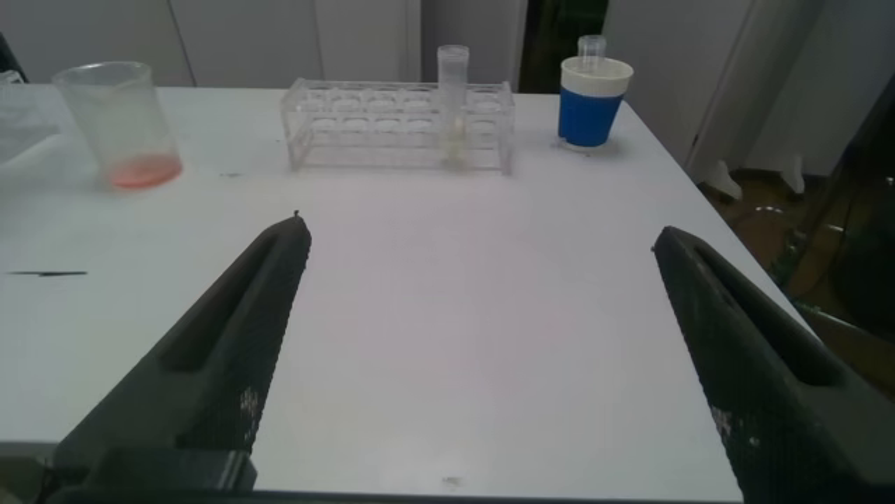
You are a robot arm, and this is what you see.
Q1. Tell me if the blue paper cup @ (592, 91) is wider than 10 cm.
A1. No

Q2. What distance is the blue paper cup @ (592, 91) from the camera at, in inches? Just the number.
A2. 19.2

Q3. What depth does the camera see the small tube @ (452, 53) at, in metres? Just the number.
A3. 0.441

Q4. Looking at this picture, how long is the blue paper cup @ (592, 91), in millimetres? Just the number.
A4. 88

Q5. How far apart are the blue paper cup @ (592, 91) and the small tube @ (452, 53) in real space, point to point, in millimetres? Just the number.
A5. 160

